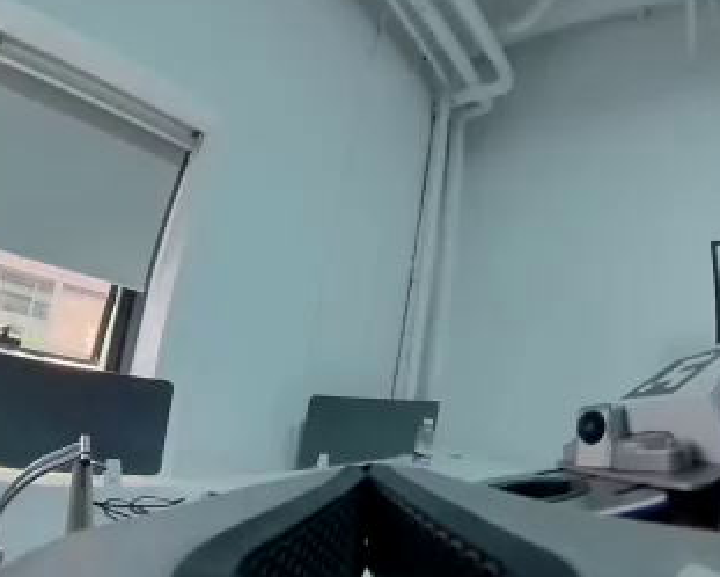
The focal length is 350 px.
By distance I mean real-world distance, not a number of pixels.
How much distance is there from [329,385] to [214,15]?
4.413 ft

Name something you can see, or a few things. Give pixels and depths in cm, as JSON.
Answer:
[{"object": "lamp", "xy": [82, 494], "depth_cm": 27.7}]

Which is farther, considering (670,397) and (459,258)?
(459,258)

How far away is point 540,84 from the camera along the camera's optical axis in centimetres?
176.2

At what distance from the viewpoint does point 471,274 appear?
1.728 metres

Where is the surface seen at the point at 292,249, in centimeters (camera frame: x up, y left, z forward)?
(13.3, 22.6, 116.3)

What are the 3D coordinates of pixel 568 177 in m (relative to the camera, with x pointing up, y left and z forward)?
(0.564, -1.037, 1.547)

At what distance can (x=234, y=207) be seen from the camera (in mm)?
1008

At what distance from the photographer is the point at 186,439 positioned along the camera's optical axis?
845mm

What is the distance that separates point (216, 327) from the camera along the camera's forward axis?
3.108ft

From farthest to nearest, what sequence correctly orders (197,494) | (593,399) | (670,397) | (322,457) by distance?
(593,399)
(322,457)
(197,494)
(670,397)

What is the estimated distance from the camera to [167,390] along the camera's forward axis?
75.0 centimetres

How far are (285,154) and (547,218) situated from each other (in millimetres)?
1246

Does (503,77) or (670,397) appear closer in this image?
(670,397)

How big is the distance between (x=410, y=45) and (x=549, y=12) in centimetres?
92.5

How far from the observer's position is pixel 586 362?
4.262 feet

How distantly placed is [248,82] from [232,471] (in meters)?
1.231

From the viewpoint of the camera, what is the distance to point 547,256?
152.2 centimetres
